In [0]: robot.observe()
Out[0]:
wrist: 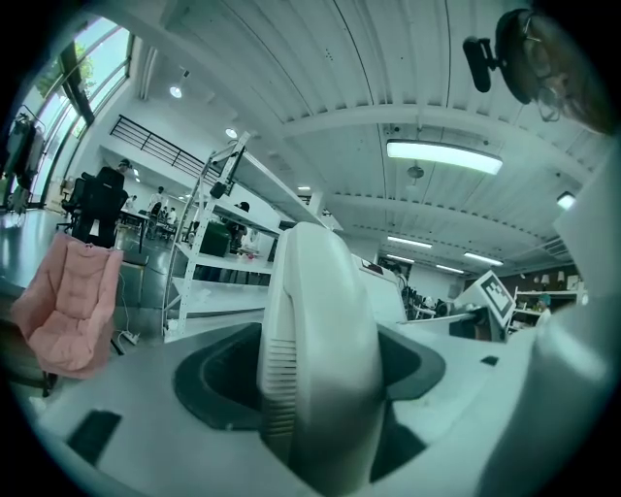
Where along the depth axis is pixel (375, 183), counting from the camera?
The depth is 2.43 m.
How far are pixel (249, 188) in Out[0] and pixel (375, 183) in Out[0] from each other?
Looks like 2.13 m.
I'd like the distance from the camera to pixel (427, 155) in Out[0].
That's 1.07 m.
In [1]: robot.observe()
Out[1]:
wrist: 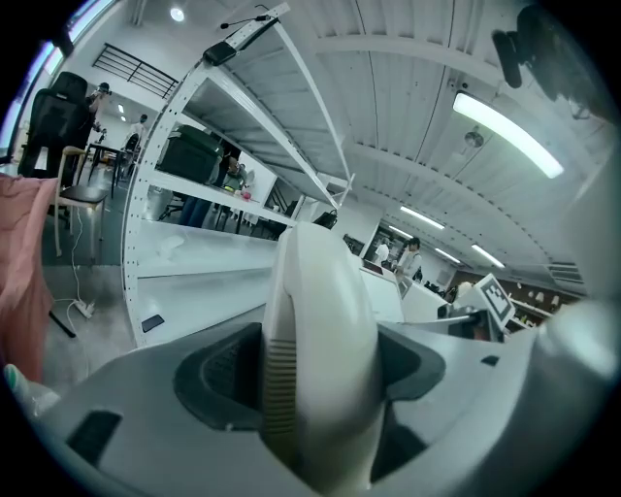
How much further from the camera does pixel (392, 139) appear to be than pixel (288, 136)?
Roughly 0.49 m farther from the camera.
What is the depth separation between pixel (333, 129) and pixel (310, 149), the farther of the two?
by 0.50 m
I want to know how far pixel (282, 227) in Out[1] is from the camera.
Pixel (282, 227) in Out[1] sits about 2.77 m away.
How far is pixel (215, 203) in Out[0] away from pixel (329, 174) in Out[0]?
2.31 m
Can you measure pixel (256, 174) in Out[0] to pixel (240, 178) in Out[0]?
That's roughly 0.36 m.
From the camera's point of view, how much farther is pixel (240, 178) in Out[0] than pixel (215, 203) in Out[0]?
Something like 0.58 m.
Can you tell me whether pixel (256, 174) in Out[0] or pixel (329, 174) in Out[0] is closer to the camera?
Pixel (256, 174) in Out[0] is closest.
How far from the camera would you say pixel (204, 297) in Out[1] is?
It's about 1.00 m away.
